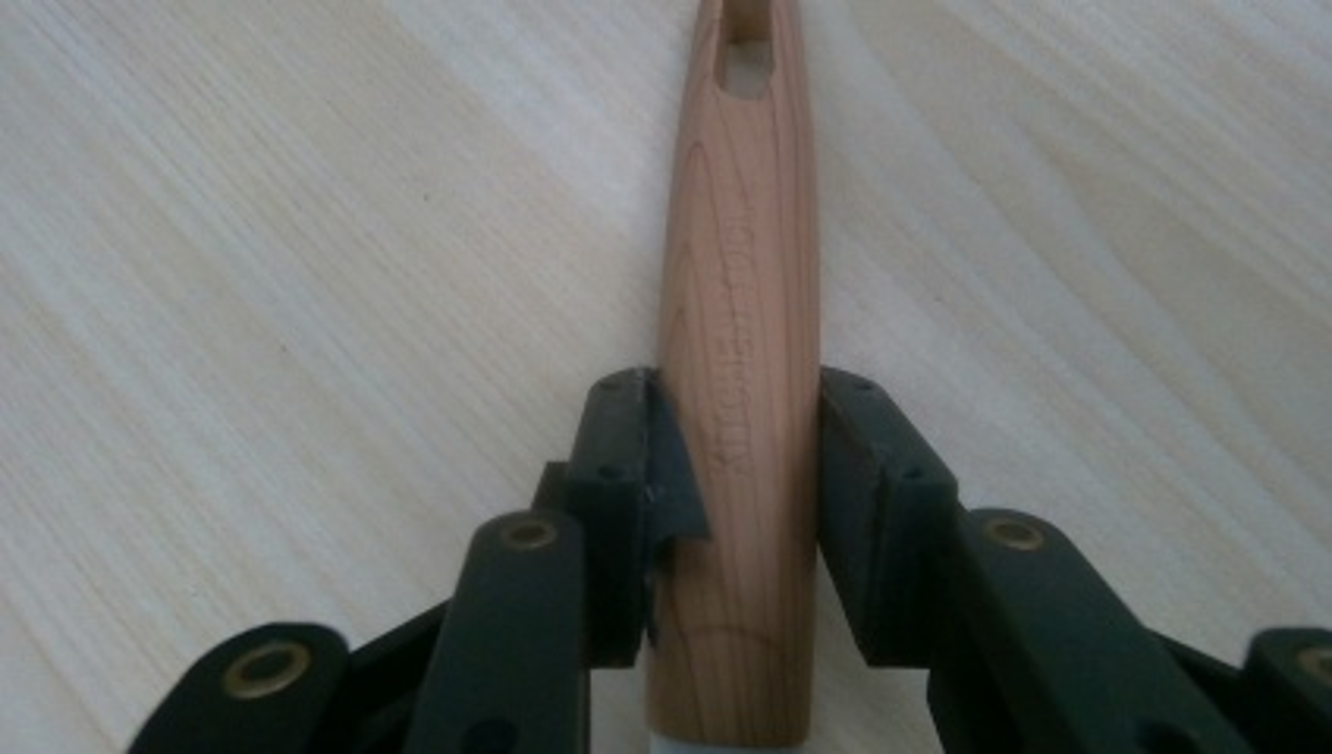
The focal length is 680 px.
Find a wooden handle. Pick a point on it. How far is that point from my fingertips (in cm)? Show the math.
Where the fingertips would meet: at (718, 429), depth ≈ 11.2 cm
Wooden handle: at (727, 670), depth ≈ 8.3 cm
Forward = object depth - fingertip depth = 8.3 - 11.2 = -2.9 cm
Right of the fingertips ≈ -0.1 cm
Down from the fingertips ≈ 2.7 cm
Distance = √(forward² + right² + down²) = √((-2.9)² + (-0.1)² + 2.7²) = 4.0 cm
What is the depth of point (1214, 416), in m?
0.116
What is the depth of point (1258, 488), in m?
0.114
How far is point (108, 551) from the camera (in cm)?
11.7
